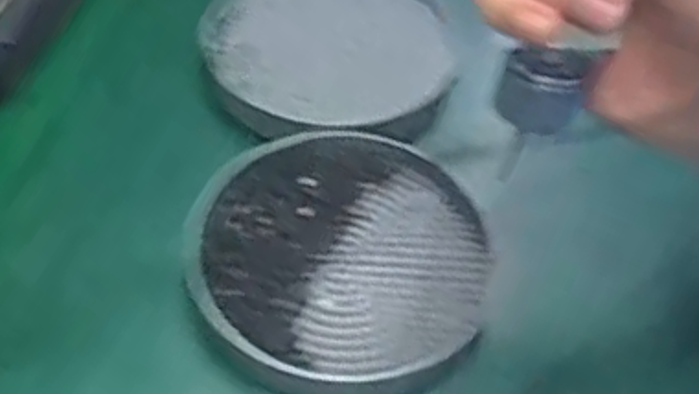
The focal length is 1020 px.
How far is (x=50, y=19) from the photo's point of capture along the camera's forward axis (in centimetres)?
47.5

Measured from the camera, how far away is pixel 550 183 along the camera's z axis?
0.39 meters

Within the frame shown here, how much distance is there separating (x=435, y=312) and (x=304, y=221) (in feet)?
0.21

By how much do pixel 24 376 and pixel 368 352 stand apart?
0.407ft

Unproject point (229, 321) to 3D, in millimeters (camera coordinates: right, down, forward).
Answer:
(-43, 45, 368)

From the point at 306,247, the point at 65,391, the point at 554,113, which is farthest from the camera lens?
the point at 306,247

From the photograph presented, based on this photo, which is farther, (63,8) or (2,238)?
(63,8)

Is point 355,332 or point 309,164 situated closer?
point 355,332

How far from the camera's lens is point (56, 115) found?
0.45 metres

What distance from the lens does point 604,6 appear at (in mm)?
282

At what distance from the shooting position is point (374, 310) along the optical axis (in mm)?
383

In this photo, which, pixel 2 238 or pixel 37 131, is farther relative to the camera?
pixel 37 131

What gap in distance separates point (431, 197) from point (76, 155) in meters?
0.15

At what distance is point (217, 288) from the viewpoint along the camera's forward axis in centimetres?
38.0

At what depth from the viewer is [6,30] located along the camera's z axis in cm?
46.2

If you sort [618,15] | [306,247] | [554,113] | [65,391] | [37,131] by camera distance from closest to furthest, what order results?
[618,15]
[554,113]
[65,391]
[306,247]
[37,131]

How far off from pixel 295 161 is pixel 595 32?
16.3 centimetres

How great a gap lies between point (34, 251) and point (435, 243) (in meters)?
0.16

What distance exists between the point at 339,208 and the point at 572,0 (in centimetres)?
15.5

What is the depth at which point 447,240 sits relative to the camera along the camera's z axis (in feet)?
1.33

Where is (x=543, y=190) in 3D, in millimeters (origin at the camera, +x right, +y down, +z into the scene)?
(73, -3, 396)

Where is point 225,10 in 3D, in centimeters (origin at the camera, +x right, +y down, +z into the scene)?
(-5.9, -8.8, 47.8)

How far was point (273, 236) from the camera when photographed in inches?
15.80
